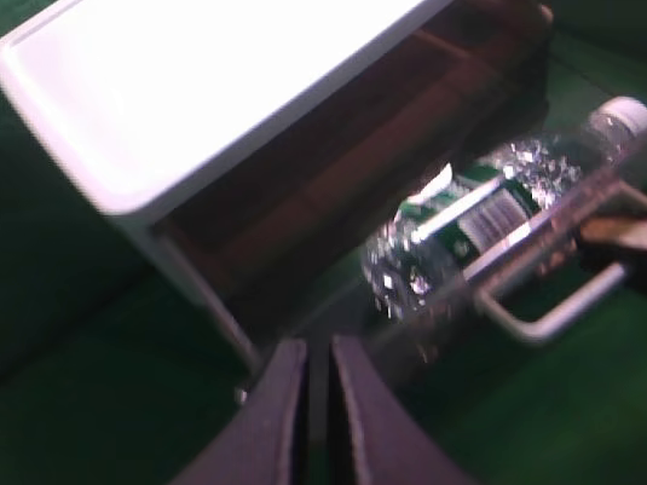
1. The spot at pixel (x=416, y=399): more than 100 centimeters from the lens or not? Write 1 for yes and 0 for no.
0
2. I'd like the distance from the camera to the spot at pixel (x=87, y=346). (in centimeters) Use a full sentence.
The distance from the camera to the spot at pixel (x=87, y=346) is 61.8 centimeters.
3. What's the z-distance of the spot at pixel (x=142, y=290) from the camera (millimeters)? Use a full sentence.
The spot at pixel (x=142, y=290) is at a depth of 641 millimeters.
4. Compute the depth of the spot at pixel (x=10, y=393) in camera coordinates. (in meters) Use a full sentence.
The camera is separated from the spot at pixel (x=10, y=393) by 0.609 meters.
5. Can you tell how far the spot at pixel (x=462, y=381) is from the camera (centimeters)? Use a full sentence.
From the lens, the spot at pixel (x=462, y=381) is about 50.2 centimeters away.
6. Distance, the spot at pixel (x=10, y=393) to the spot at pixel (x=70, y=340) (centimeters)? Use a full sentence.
The estimated distance from the spot at pixel (x=70, y=340) to the spot at pixel (x=10, y=393) is 7.6 centimeters.
